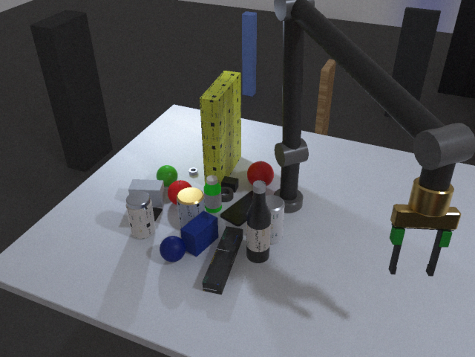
Given the box near (200,233) and pixel (447,33), return the one closer to the camera. Format: JSON
=> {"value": "box near (200,233)"}
I want to know how far pixel (58,172) is from the camera. (in metres) Format: JSON
=> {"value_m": 3.03}
Give the 3D distance separating the box near (200,233) and the jar near (140,214). (in metres) Format: JSON
=> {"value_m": 0.17}
Which has the larger depth value, pixel (227,211) or pixel (33,349)? Format: JSON
=> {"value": "pixel (33,349)"}
i need the depth for the jar near (140,214)
(in metres) Format: JSON
=> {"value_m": 1.24}
How far does the camera sit from pixel (263,231) in metres? Format: JSON
=> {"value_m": 1.16}
